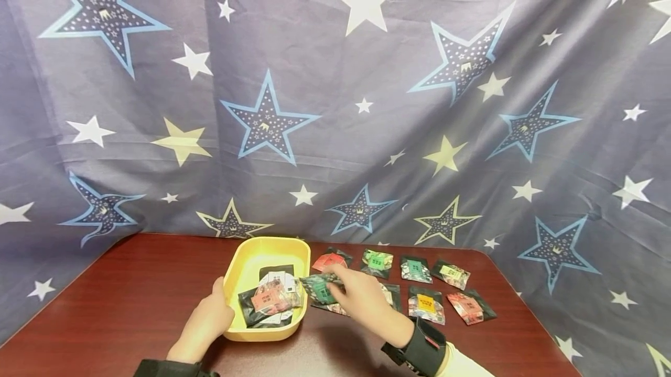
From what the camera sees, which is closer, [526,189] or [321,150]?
[321,150]

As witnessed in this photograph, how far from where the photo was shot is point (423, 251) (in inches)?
29.78

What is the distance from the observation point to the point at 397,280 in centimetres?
63.4

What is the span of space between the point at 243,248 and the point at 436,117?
51.3cm

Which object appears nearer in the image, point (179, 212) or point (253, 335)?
point (253, 335)

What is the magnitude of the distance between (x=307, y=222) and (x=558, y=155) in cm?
61.3

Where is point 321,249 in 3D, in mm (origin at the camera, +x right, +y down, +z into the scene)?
(-71, 182, 694)

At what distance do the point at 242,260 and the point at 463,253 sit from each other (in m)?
0.613

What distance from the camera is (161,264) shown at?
1.887 feet

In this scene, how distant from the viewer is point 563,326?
0.521 meters

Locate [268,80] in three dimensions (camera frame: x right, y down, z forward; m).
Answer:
(-0.139, -0.213, 0.454)

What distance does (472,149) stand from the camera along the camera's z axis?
21.50 inches

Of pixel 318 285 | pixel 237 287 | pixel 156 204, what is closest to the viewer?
pixel 318 285

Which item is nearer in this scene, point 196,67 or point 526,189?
point 196,67

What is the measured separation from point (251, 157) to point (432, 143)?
40.6cm

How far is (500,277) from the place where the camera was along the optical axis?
0.691 metres

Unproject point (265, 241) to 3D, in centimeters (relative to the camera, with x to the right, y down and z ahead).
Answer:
(-18.9, 13.5, 59.1)

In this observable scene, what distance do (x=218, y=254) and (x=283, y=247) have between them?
16.8cm

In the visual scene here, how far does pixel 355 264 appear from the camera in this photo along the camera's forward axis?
0.657 meters

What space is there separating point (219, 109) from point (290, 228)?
35.0 cm

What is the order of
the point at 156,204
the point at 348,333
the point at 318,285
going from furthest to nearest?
1. the point at 156,204
2. the point at 348,333
3. the point at 318,285

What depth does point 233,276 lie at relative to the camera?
1.763ft

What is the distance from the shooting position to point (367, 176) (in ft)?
1.947
